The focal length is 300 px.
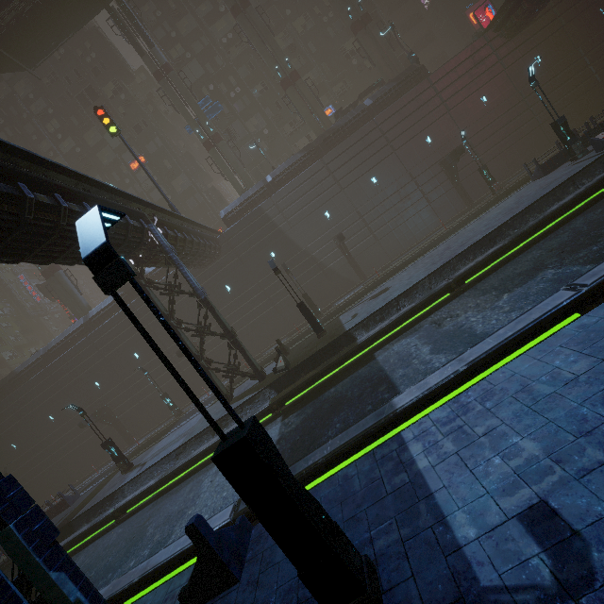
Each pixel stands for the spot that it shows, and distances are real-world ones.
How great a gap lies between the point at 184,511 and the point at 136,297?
25.0m

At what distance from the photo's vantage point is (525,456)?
3.86 m

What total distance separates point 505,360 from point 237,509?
7675mm

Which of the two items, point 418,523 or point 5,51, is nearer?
point 418,523

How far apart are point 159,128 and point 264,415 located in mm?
43508

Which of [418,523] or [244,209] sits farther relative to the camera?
[244,209]

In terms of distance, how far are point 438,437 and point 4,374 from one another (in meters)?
72.9

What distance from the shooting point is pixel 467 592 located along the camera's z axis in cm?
301

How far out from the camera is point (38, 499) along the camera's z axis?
3403 cm

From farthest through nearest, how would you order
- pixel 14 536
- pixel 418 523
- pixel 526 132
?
pixel 526 132, pixel 14 536, pixel 418 523

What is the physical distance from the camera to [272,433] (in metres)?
12.9

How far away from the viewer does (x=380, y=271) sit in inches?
1078

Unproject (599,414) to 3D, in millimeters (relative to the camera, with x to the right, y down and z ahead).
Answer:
(3672, 1391, 3725)

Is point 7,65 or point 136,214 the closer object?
point 136,214

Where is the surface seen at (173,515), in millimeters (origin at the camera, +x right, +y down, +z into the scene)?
(-5102, 8466, 11961)

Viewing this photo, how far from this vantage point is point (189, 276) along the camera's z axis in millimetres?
17500

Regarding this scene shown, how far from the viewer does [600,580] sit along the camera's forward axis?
8.26ft

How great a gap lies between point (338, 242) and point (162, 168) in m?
28.8

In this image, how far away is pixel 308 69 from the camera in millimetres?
38625

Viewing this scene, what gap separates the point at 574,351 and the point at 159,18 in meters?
53.2

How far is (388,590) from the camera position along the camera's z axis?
3.49m

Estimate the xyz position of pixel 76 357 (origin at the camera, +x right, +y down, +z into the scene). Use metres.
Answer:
(-23.80, 5.84, 31.94)

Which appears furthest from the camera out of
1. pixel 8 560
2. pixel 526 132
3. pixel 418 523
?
pixel 526 132
